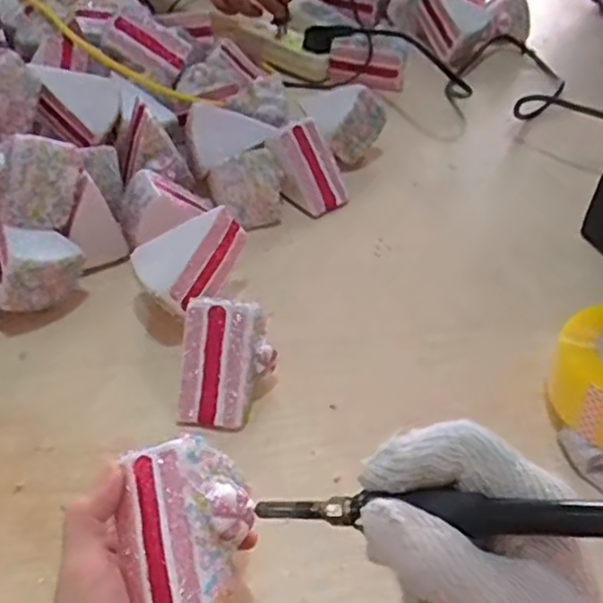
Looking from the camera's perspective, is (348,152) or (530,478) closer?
(530,478)

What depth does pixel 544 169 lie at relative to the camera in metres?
0.722

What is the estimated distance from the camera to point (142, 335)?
0.521 m

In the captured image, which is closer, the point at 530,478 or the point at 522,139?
the point at 530,478

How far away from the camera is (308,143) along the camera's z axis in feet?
2.103

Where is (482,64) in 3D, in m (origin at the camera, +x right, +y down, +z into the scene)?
(0.234, -0.307, 0.898)

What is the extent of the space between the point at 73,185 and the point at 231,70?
29.9cm

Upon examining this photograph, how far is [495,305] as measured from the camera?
0.556 metres

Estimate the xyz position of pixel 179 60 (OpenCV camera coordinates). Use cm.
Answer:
(-13.3, -26.1, 72.7)

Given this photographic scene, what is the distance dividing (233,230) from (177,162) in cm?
13.8

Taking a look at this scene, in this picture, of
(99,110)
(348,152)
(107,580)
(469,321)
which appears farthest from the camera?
(348,152)

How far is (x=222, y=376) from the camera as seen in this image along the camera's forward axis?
0.458 metres

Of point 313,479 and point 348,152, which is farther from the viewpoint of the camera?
point 348,152

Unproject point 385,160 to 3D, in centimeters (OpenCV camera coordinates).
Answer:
(8.8, -14.8, 71.8)

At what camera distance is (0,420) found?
0.457 meters

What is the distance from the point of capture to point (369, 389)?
497mm

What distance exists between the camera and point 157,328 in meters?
0.526

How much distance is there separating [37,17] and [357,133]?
15.12 inches

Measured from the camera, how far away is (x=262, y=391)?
1.609 ft

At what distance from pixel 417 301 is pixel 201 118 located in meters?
0.273

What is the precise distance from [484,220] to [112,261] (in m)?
0.345

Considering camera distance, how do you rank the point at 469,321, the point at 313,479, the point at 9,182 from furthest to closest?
the point at 469,321 → the point at 9,182 → the point at 313,479

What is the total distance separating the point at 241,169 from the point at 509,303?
0.837 ft
